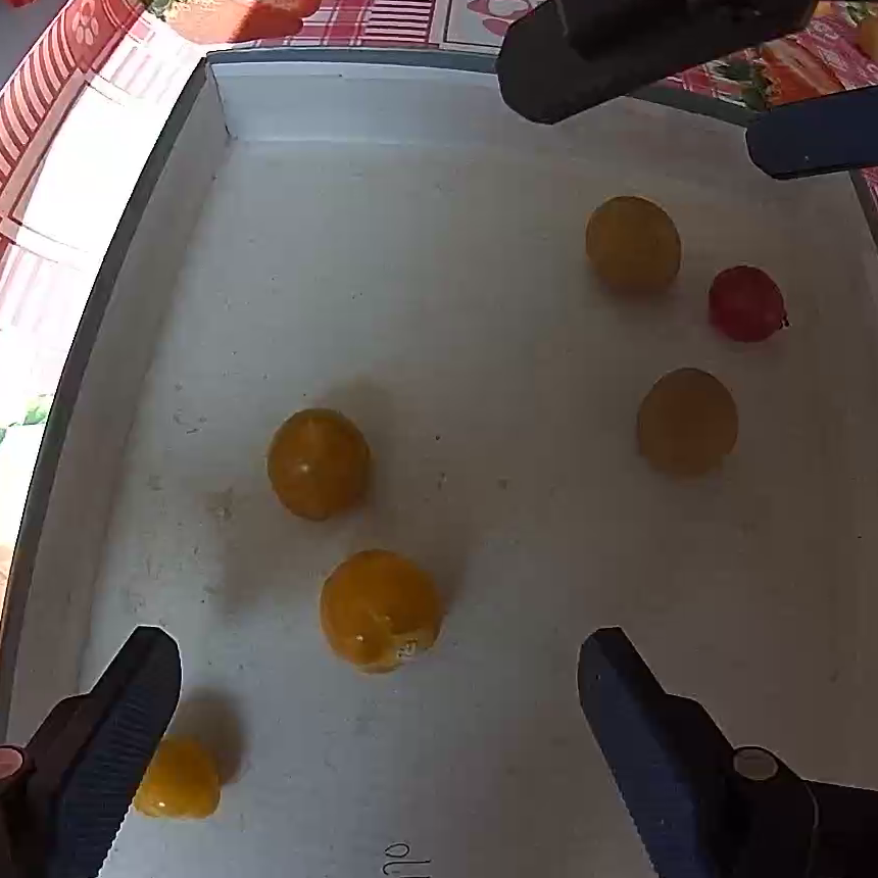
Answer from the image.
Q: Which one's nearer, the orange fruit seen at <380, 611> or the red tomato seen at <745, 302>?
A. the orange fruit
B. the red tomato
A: A
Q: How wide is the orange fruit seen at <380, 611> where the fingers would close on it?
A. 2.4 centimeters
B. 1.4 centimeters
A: A
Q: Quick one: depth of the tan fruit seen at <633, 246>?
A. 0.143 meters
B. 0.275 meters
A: A
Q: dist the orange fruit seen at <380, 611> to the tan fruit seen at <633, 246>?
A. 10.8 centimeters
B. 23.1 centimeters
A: A
